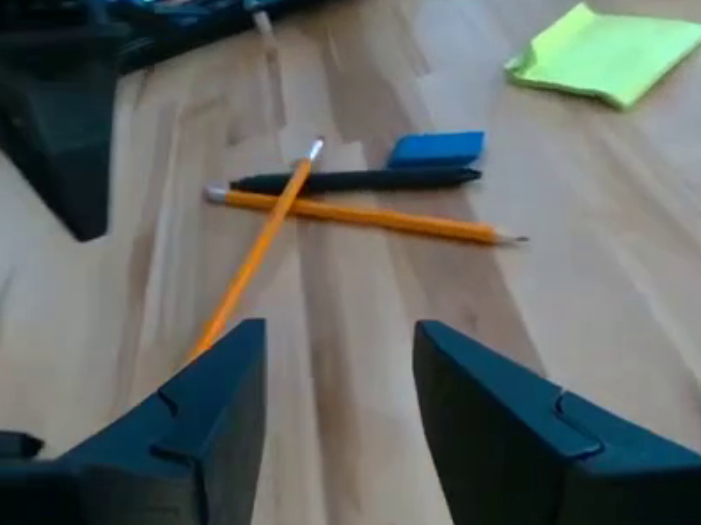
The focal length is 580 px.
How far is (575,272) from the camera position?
245 millimetres

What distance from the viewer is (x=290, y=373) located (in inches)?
9.73

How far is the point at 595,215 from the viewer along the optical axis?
0.861 feet

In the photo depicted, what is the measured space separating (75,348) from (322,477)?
0.519 ft

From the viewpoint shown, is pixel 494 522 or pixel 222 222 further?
pixel 222 222

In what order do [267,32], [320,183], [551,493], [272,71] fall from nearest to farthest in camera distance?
[551,493] < [320,183] < [272,71] < [267,32]

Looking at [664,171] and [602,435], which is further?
[664,171]

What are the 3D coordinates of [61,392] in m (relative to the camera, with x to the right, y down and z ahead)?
(-0.143, 0.064, 0.272)

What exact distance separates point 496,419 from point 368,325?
0.179 m

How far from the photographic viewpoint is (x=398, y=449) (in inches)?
8.41

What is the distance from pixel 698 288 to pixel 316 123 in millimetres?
232

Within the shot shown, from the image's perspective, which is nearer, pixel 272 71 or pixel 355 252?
pixel 355 252

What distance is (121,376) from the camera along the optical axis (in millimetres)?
270

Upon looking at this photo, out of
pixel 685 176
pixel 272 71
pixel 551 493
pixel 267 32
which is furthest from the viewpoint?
pixel 267 32

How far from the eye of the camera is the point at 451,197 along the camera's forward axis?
29.3 cm

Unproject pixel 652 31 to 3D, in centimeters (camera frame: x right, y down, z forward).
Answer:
(16.7, -12.9, 33.2)

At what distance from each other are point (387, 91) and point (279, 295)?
170 mm

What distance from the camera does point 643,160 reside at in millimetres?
276

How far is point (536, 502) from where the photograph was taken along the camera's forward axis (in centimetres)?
6.7

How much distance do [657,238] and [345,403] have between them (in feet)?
0.471

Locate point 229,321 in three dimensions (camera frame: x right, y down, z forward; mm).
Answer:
(-59, 29, 276)

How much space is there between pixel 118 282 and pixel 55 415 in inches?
3.23

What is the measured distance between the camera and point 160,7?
517 millimetres
